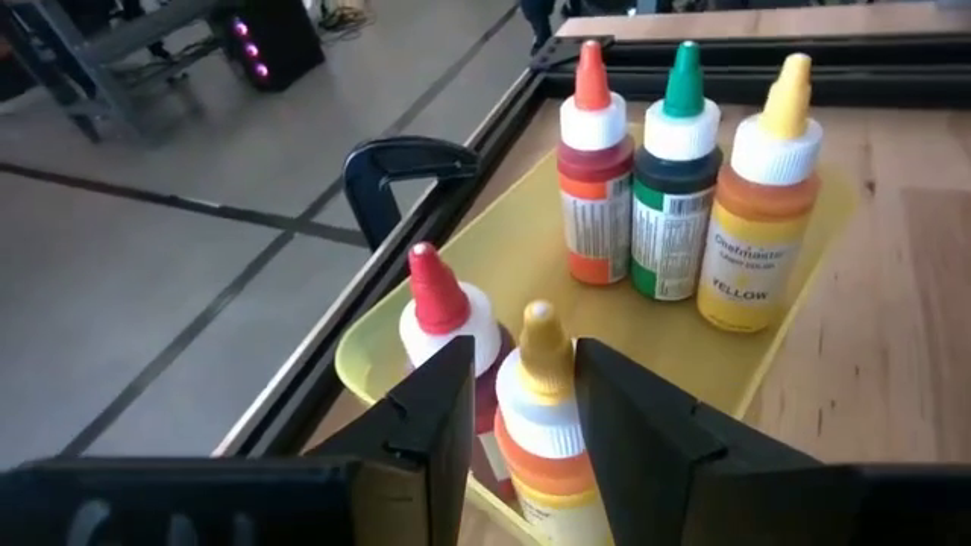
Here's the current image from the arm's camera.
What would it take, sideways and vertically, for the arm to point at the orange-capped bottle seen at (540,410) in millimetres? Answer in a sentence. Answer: Go 2 mm to the right and 10 mm down.
